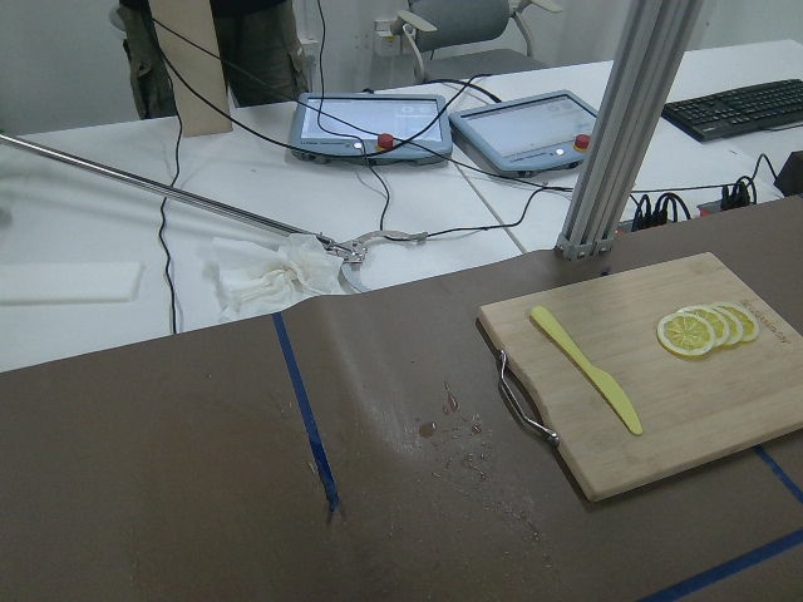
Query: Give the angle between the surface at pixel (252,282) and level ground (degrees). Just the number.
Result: 10
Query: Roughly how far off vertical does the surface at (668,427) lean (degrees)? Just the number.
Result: 89
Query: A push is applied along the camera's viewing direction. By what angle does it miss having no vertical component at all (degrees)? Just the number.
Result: 46
